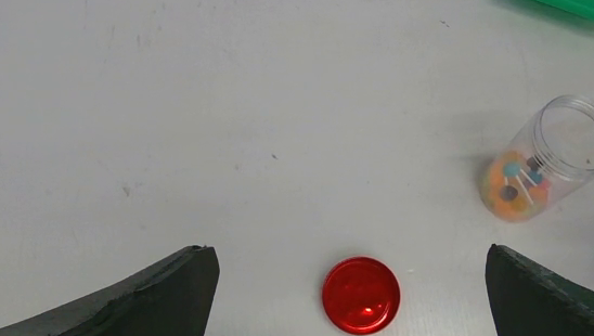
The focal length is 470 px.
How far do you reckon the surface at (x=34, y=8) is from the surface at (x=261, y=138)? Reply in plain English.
The surface at (x=34, y=8) and the surface at (x=261, y=138) sit about 279 mm from each other.

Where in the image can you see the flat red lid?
(x=361, y=294)

